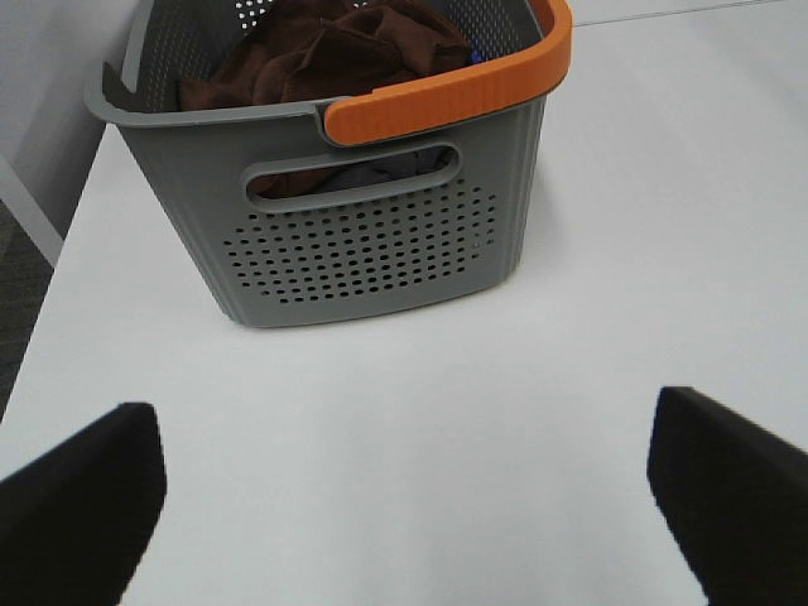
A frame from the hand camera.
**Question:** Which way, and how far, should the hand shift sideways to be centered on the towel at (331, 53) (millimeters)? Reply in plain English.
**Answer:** For the fingers to line up with the towel at (331, 53), the hand should shift 47 mm to the left.

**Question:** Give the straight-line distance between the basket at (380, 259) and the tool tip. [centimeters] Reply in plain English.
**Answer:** The straight-line distance between the gripper tips and the basket at (380, 259) is 28.4 cm.

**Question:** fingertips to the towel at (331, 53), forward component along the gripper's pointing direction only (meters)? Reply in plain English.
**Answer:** The axial distance from the jaws to the towel at (331, 53) is 0.403 m.

